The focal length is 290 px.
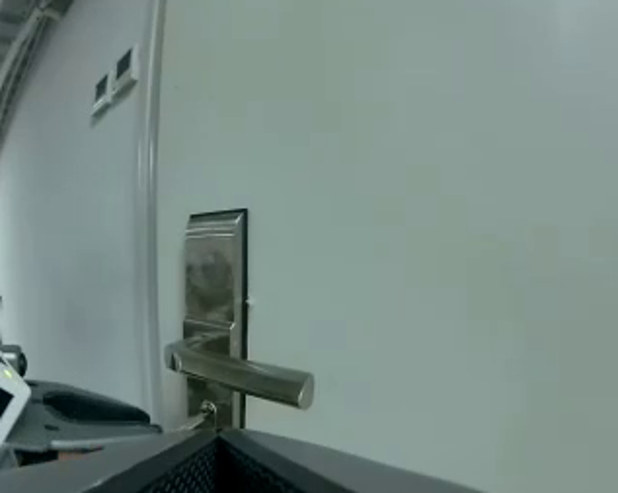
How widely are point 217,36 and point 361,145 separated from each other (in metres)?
0.212

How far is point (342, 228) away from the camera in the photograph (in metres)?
0.220

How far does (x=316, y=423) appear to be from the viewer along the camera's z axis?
0.218 metres

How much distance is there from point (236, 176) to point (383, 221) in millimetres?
133

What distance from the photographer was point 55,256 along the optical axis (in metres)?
0.692

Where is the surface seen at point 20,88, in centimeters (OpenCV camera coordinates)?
(-181.6, -117.6, 125.5)

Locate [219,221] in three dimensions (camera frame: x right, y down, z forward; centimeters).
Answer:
(-8.0, -2.4, 25.9)

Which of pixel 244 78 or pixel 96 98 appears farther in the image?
pixel 96 98

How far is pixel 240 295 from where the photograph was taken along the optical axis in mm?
248

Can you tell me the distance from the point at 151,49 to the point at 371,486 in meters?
0.586

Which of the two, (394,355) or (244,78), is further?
(244,78)

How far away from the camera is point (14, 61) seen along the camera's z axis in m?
1.051

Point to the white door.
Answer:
(507, 279)

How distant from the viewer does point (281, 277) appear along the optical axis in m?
0.239

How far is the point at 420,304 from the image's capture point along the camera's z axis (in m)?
0.196

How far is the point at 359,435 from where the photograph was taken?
8.05 inches

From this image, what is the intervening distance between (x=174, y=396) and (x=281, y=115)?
31.0 cm
